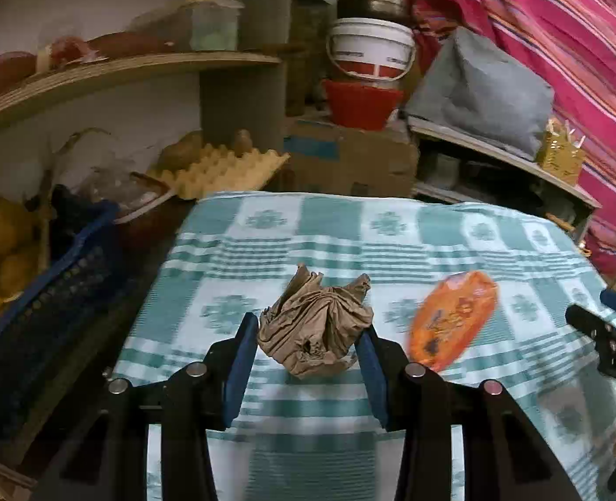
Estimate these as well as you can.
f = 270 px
the orange snack wrapper located at 454,320 vs the white bucket located at 371,48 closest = orange snack wrapper
depth reading for the surface at 399,80 (mm) = 766
the surface at 399,80 ↔ the orange snack wrapper located at 454,320 distance (mm) = 881
depth of the green-and-white checked tablecloth located at 349,245 (mm) = 308
the surface at 248,432 z distance from camera (mm) = 144
farther target (the egg tray located at 222,171, the surface at 406,96) = surface at 406,96
